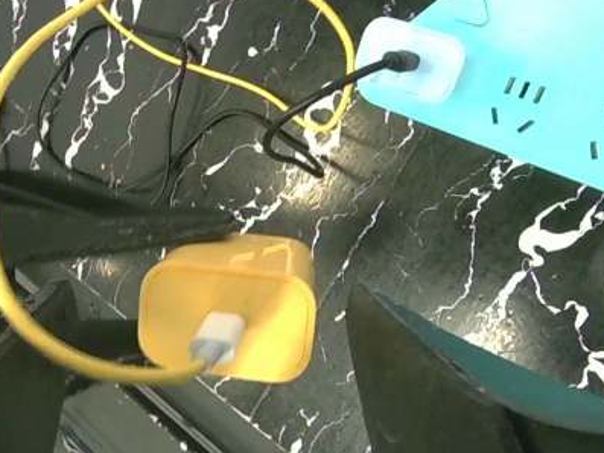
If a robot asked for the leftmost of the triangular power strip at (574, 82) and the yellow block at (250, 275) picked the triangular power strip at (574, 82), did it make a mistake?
Yes.
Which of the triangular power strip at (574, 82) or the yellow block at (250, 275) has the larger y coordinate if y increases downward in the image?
The yellow block.
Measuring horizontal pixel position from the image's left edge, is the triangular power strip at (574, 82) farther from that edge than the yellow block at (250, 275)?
Yes.
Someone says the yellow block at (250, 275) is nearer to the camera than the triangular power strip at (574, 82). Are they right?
Yes.
